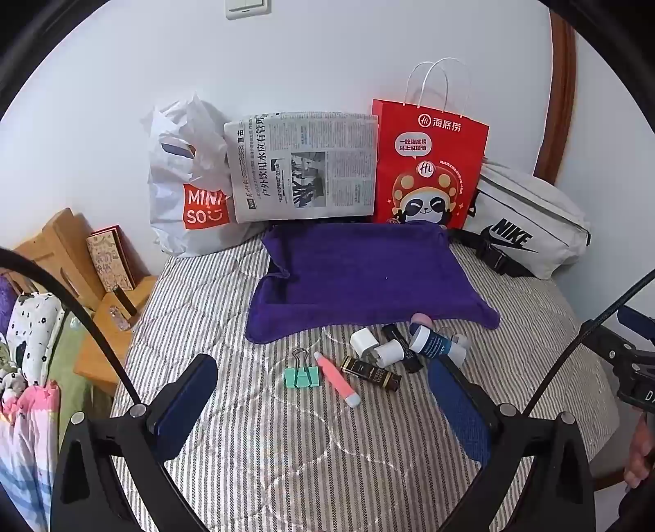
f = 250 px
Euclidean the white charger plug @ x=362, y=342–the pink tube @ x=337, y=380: 6 centimetres
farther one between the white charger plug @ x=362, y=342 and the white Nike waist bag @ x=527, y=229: The white Nike waist bag
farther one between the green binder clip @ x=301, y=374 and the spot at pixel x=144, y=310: The spot at pixel x=144, y=310
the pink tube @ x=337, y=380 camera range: 29 centimetres
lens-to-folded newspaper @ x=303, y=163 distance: 41 centimetres
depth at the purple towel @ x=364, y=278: 42 centimetres
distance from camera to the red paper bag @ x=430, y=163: 41 centimetres
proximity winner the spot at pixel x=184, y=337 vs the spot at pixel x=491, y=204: The spot at pixel x=184, y=337
